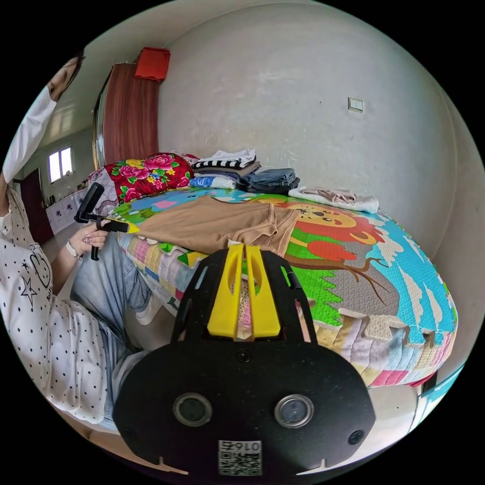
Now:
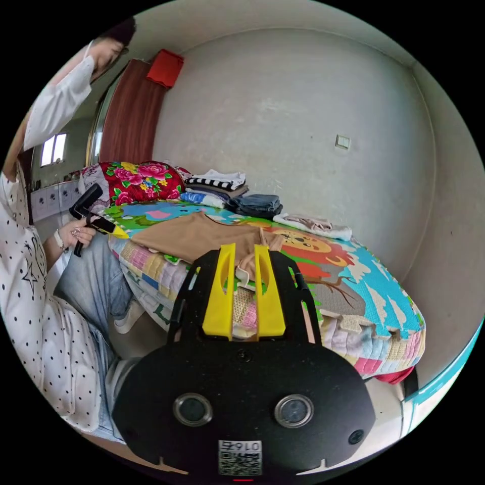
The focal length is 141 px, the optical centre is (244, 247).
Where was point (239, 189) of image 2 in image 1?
[250, 166]
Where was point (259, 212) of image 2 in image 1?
[273, 188]
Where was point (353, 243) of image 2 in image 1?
[380, 215]
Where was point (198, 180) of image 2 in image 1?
[205, 163]
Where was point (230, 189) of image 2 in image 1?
[238, 167]
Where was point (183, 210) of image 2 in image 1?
[191, 196]
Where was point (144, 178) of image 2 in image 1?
[150, 171]
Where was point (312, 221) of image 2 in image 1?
[333, 192]
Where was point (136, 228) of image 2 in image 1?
[140, 221]
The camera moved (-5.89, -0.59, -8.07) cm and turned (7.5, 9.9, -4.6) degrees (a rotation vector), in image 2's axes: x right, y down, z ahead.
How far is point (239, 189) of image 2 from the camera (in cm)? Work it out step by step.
Match in image 1: (250, 166)
Lens distortion: too large to triangulate
Estimated depth: about 134.3 cm
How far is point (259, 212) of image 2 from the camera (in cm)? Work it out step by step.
Match in image 1: (273, 188)
Lens distortion: small
With the camera's turn undone = (273, 188) rotated by (-7.5, -9.9, 4.6) degrees = (251, 211)
Disparity in x = 251 - 259 = -8 px, too small to triangulate
Estimated depth: about 112.1 cm
